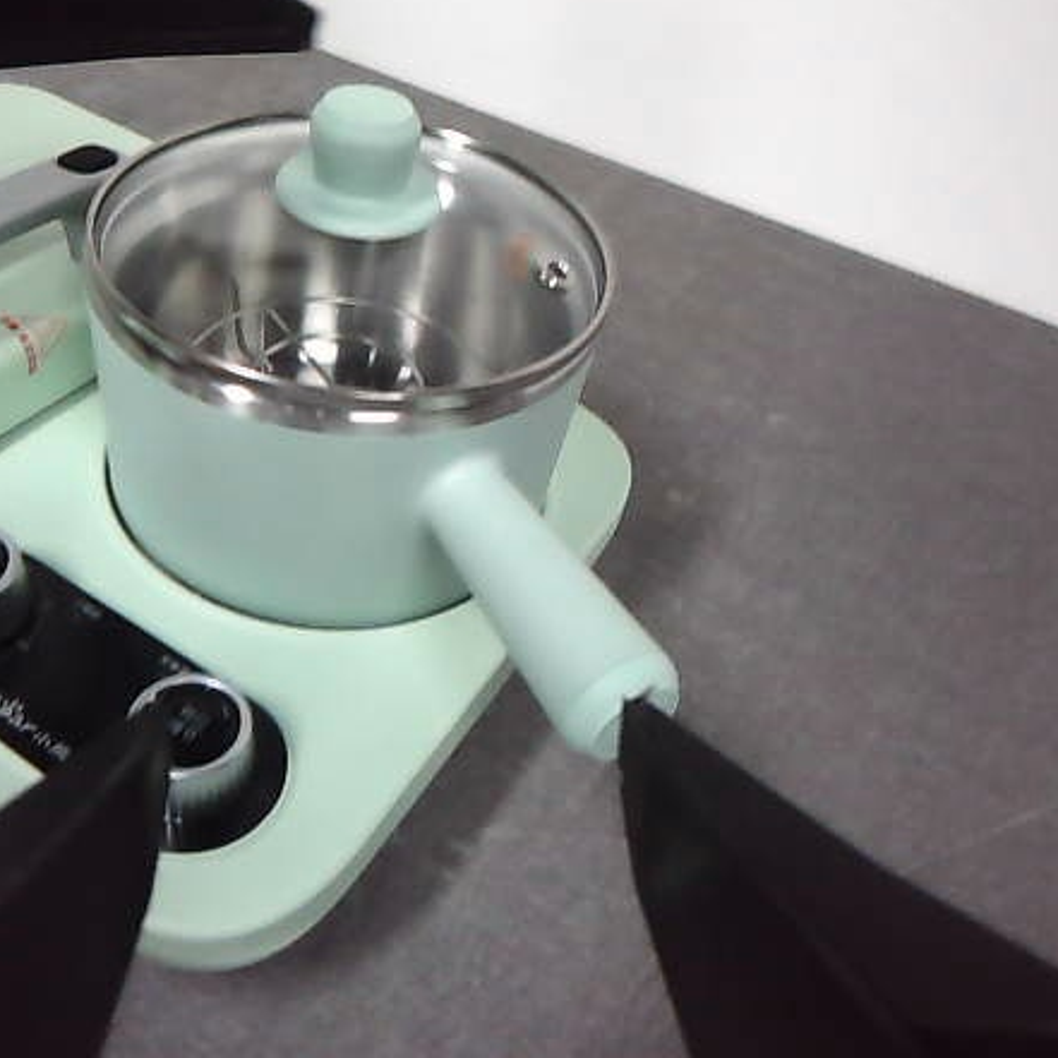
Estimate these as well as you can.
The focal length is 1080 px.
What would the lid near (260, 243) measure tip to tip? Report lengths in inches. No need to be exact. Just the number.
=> 6
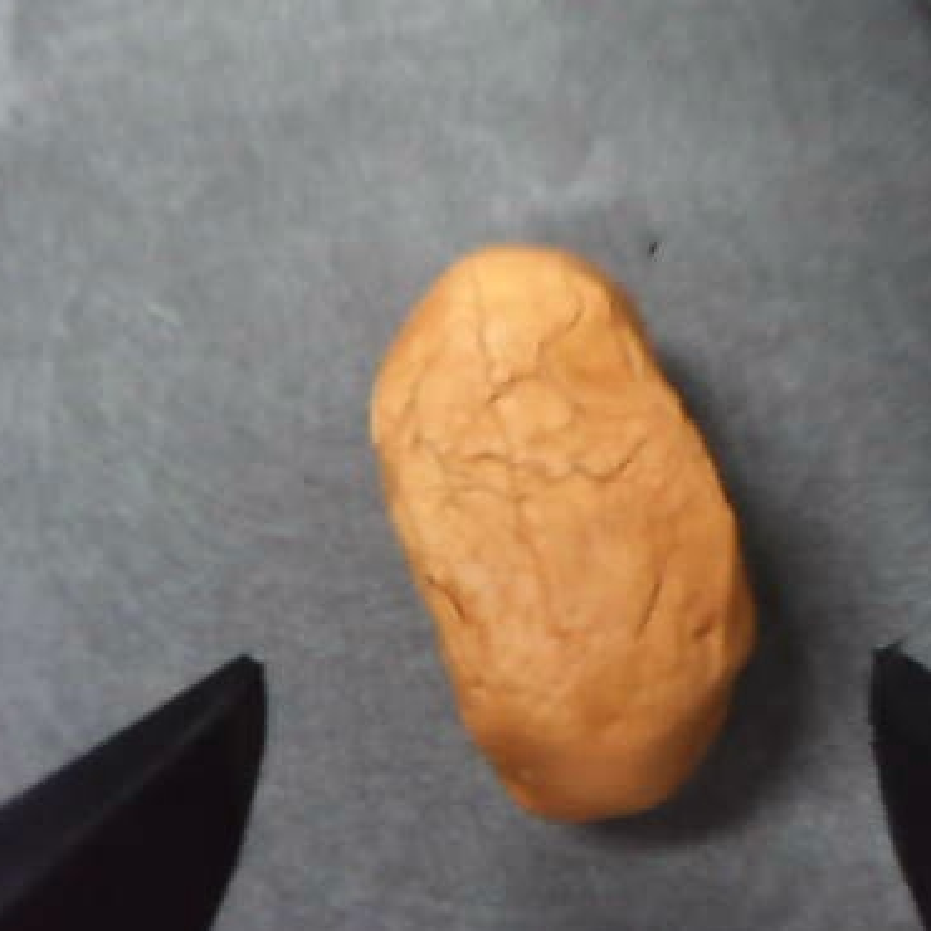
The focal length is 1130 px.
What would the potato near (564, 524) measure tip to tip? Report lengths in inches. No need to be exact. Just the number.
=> 3
